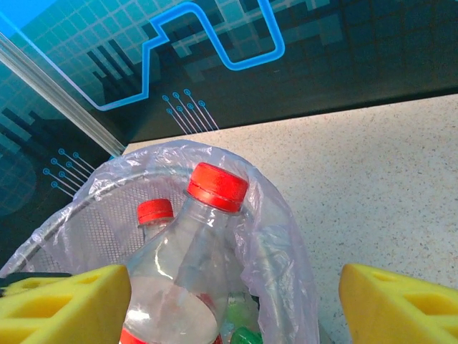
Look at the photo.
What's the depth of the bin liner in this frame?
Options: 86.3 cm | 26.0 cm | 14.2 cm | 47.3 cm
=> 26.0 cm
How long is the red cap at (x=213, y=185) physically?
Options: 6.3 cm | 9.3 cm | 4.3 cm | 3.0 cm
=> 3.0 cm
3 cm of clearance, enough for the red cap at (x=213, y=185)?
Options: Yes | No
=> Yes
